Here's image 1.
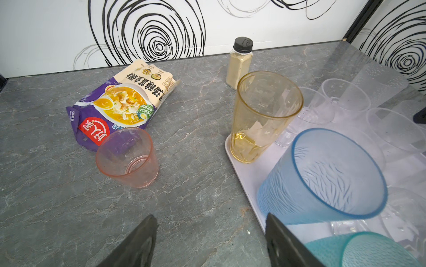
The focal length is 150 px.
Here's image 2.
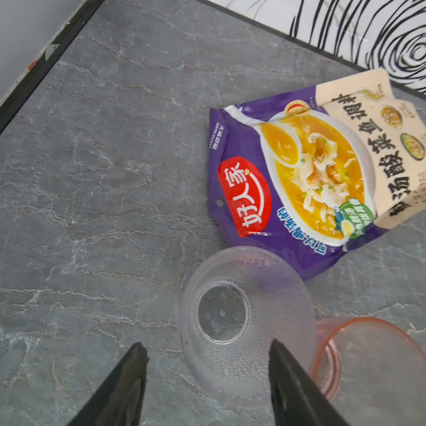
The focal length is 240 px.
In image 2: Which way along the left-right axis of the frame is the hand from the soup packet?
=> left
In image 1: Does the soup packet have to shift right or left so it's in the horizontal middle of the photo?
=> right
